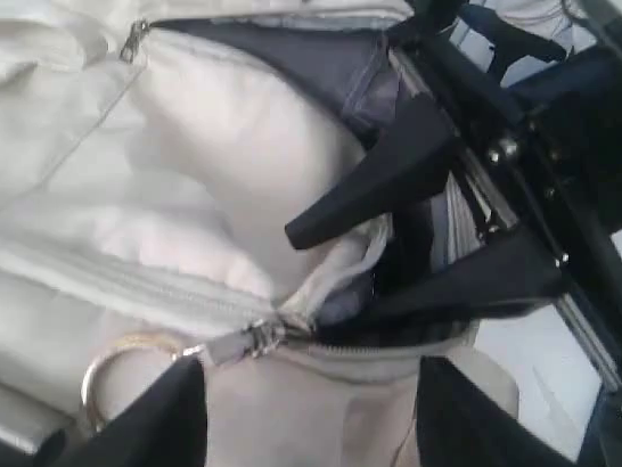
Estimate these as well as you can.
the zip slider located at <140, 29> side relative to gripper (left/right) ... left
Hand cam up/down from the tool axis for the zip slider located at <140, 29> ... up
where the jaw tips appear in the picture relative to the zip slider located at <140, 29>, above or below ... below
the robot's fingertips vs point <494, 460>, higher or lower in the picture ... higher
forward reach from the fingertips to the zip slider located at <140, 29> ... 0.332 m
